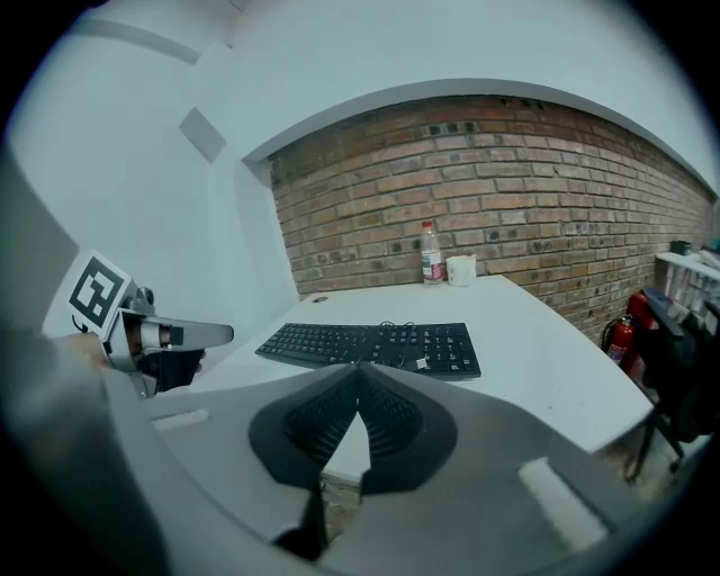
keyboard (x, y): [377, 343]
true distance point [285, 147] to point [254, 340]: 785 mm.
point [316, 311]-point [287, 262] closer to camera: Point [316, 311].
